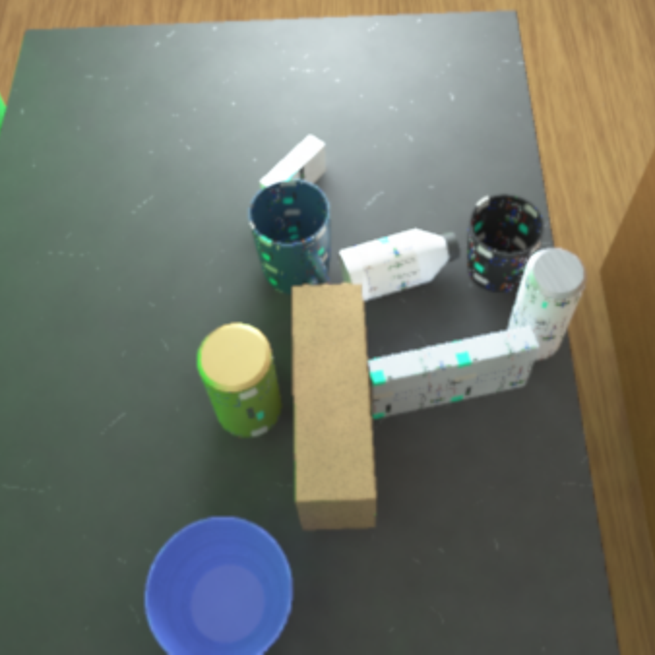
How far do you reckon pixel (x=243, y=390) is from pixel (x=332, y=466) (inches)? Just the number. 4.0
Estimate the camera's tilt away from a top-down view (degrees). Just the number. 28
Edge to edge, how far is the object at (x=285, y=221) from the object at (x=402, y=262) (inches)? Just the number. 0.3
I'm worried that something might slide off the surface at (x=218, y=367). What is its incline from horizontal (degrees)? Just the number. 1
